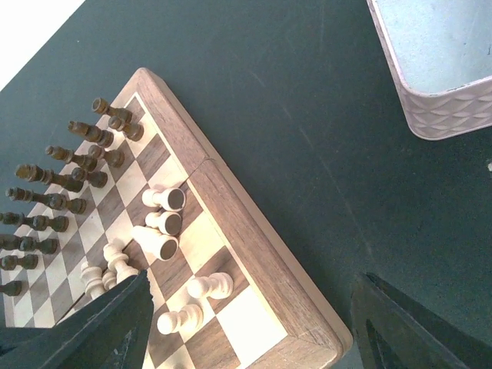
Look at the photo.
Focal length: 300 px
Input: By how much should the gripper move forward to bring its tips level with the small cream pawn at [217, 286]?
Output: About 5.7 cm
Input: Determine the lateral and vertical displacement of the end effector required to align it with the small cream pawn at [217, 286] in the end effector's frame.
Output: Left by 1.8 cm / down by 5.5 cm
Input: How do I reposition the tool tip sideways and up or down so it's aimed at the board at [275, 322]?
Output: Right by 1.4 cm / down by 6.4 cm
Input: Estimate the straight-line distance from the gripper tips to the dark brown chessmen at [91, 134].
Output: About 23.3 cm
